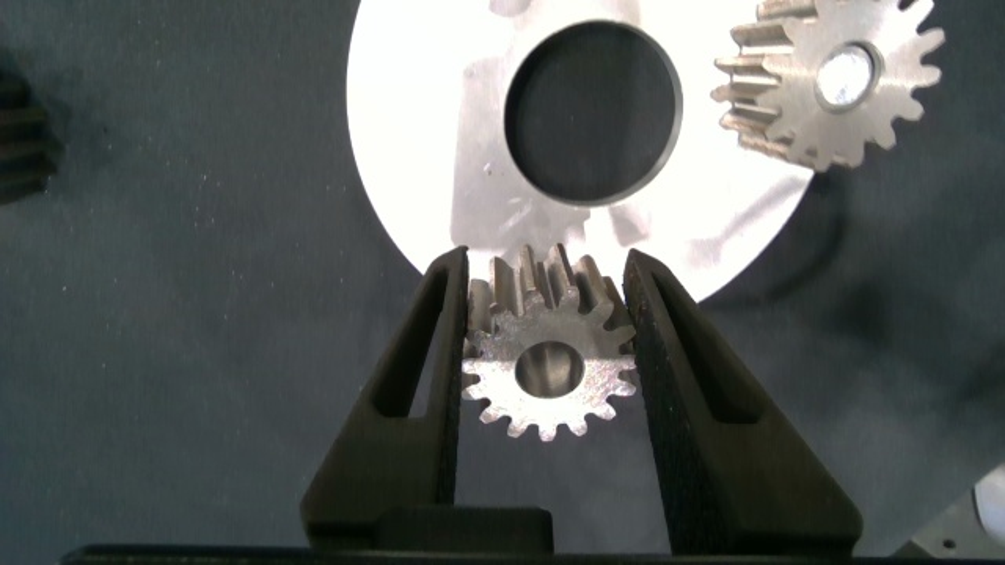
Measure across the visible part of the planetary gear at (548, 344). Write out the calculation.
Physical span ≈ 4.6 cm
Edge pixels: (548, 255), (548, 440)
Span in pixels = 440 - 255 = 185 px
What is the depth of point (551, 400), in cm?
11.9
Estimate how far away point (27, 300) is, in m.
0.166
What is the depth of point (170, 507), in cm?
20.4
